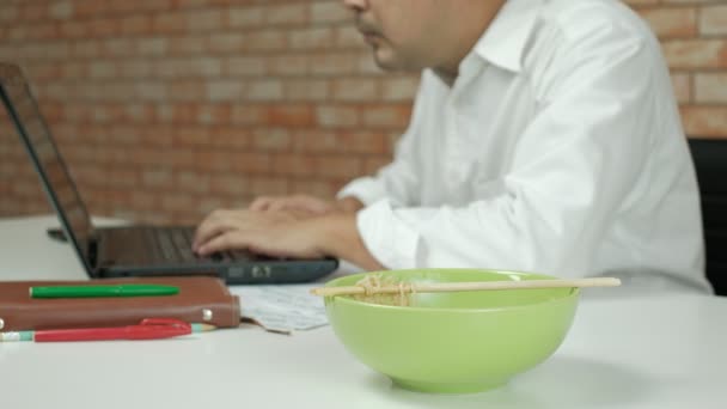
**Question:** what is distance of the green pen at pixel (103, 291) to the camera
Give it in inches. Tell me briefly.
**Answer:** The depth of the green pen at pixel (103, 291) is 50.8in.

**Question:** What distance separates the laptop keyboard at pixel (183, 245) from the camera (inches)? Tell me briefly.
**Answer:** Seen from the camera, the laptop keyboard at pixel (183, 245) lies at a depth of 68.0in.

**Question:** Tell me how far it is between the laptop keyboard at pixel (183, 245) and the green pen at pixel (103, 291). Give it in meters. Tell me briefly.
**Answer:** Straight-line distance, the laptop keyboard at pixel (183, 245) to the green pen at pixel (103, 291): 0.438m.

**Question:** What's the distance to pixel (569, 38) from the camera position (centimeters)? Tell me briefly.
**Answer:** Pixel (569, 38) sits 162.5cm from the camera.

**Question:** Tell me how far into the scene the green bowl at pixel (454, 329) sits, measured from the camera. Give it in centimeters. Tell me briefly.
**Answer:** The range from the camera to the green bowl at pixel (454, 329) is 105.3cm.

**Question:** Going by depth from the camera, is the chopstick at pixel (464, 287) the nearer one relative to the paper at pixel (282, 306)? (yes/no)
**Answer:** Yes.

